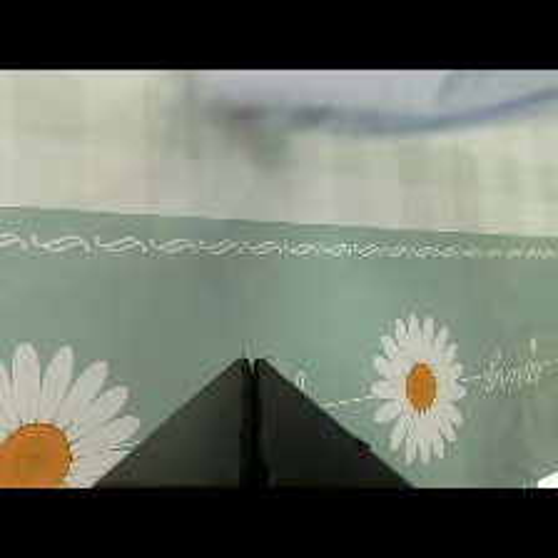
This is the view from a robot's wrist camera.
### farther from camera: the surface at (x=322, y=235) than the surface at (x=487, y=98)? Reply YES or NO.
NO.

### I want to know how far the surface at (x=374, y=190) is from the camera. Measure in m.
About 0.484m.

### How far away from the viewer does the surface at (x=494, y=364) sit? Measure in m.
About 0.556m.

### So how far is the surface at (x=494, y=364) from the surface at (x=70, y=173)? Measure in m.
About 0.414m.

